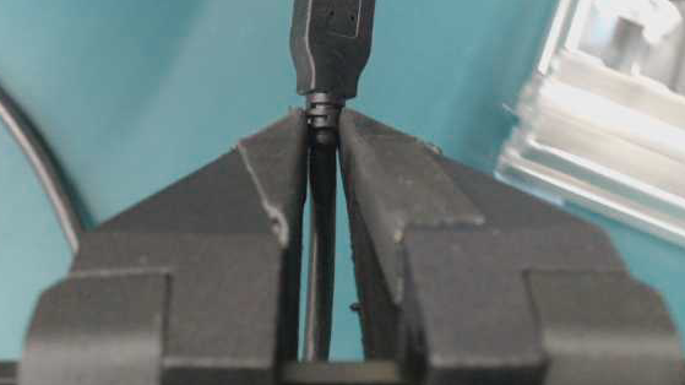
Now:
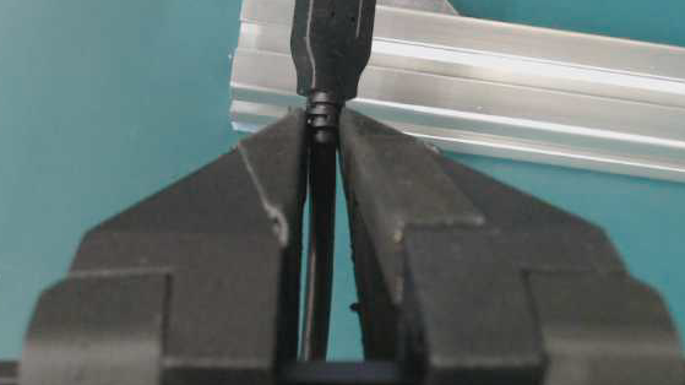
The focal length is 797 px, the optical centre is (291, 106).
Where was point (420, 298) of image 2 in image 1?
on the gripper
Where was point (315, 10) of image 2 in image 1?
moved
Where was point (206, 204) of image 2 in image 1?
on the gripper
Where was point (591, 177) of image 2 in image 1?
out of view
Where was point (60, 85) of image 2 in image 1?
hidden
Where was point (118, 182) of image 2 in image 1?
hidden
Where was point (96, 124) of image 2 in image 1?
hidden
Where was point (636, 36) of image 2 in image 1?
out of view
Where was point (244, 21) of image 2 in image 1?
[551, 84]
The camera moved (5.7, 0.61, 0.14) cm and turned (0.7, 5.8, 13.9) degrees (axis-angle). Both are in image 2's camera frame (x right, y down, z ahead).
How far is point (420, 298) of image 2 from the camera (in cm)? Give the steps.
In image 1: it moves with the camera, so can't triangulate
Estimated depth: about 8.0 cm
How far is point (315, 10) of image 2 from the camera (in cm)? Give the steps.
In image 1: it moved, so can't triangulate
Estimated depth: about 14.3 cm
